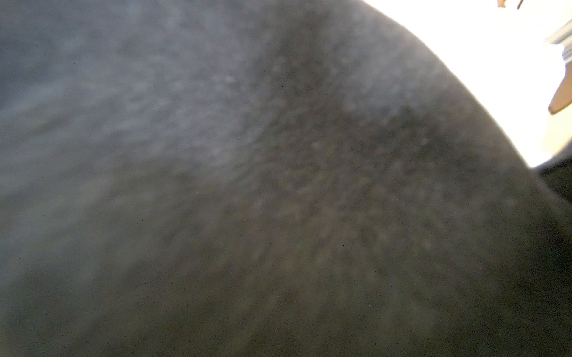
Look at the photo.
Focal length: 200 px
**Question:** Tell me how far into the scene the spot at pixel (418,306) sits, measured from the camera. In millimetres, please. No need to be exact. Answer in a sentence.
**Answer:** From where the picture was taken, the spot at pixel (418,306) is about 50 millimetres away.

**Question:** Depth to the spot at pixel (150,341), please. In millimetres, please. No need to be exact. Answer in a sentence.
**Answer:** The z-distance from the camera to the spot at pixel (150,341) is 48 millimetres.

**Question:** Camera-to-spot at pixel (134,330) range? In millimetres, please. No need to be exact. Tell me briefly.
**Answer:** The spot at pixel (134,330) sits 48 millimetres from the camera.

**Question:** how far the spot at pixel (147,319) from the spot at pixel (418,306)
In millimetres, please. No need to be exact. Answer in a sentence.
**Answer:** The estimated distance from the spot at pixel (418,306) to the spot at pixel (147,319) is 67 millimetres.

